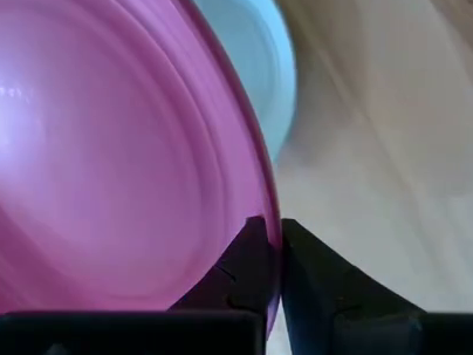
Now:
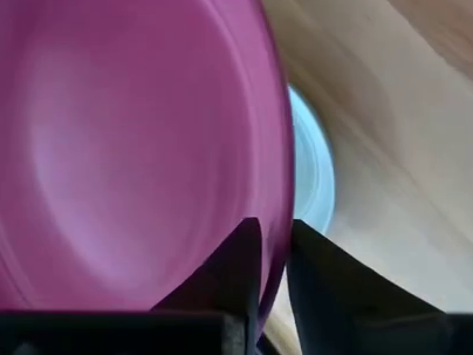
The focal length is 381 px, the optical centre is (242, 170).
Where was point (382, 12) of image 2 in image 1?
out of view
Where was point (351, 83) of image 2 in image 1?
[333, 6]
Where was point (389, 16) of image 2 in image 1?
out of view
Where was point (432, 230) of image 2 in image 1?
[374, 171]
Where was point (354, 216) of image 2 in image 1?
[305, 143]
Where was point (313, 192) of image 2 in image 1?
[268, 115]
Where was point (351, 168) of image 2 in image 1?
[312, 96]
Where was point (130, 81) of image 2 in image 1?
out of view
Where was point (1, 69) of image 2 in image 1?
out of view
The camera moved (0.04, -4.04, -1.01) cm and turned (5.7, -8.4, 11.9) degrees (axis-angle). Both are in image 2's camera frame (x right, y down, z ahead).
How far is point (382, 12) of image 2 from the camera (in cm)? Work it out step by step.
In image 1: out of view, so can't triangulate
Depth by eye ≈ 24.5 cm
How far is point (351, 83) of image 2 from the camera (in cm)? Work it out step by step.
In image 1: (333, 6)
Lens distortion: small
With the camera's turn undone = (333, 6) rotated by (-5.7, 8.4, -11.9) degrees = (357, 23)
Parallax in y = 23 - 83 = -60 px
Pixels from centre = 23 - 170 = -147 px
Depth = (focal length × move down - pixels from centre × move ahead) / parallax = (381 × (-4.04) - (-147) × (-1.01)) / (-60) = (-1539.24 - 148.47) / (-60) = -1687.71 / (-60) = 28.1 cm
